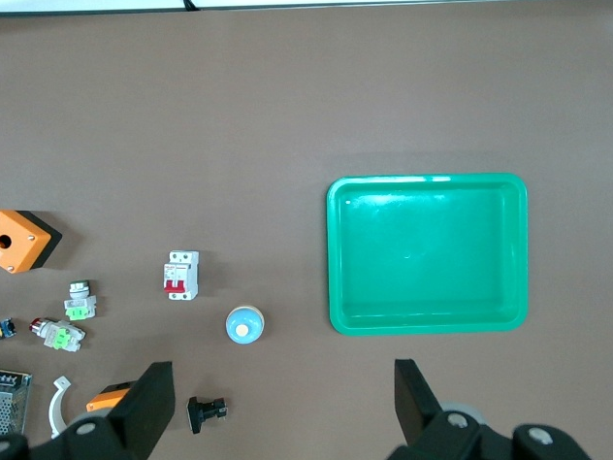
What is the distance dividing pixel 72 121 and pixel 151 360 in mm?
433

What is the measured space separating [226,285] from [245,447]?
293 mm

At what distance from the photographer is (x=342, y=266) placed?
64.7cm

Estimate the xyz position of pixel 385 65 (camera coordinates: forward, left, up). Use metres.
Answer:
(0.635, -0.135, 0.280)

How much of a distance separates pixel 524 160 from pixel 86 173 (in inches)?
29.66

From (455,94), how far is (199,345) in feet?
2.032

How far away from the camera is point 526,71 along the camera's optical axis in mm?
636

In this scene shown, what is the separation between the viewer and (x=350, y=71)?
2.084 feet

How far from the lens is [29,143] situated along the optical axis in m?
0.638

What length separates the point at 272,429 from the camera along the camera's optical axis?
66.1 centimetres

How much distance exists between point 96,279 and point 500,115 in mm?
751

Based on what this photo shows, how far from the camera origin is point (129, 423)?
11.4cm

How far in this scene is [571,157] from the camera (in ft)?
2.106

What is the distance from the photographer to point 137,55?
0.633 m

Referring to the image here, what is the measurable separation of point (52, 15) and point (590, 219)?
38.77 inches

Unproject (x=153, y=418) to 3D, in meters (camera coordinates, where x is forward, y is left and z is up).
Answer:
(0.130, 0.053, -0.066)

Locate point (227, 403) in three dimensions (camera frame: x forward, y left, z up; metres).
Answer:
(0.659, 0.139, -0.305)

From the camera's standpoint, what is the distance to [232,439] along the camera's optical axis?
662 mm
